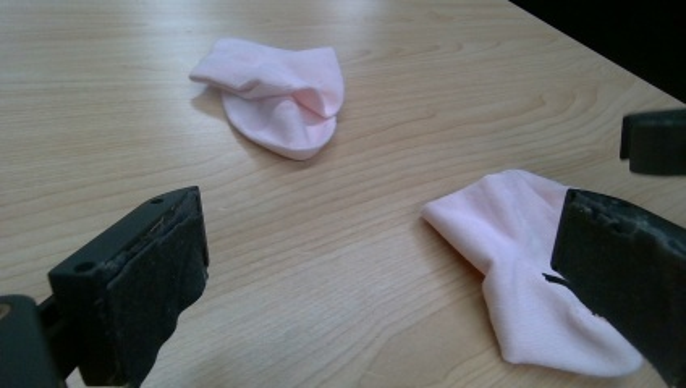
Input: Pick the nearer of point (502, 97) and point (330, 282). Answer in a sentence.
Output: It looks like point (330, 282) is nearer.
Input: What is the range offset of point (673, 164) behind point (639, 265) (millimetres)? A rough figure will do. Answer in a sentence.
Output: I'd say 87 mm.
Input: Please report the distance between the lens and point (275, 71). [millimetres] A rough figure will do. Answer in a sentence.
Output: Point (275, 71) sits about 207 mm away.
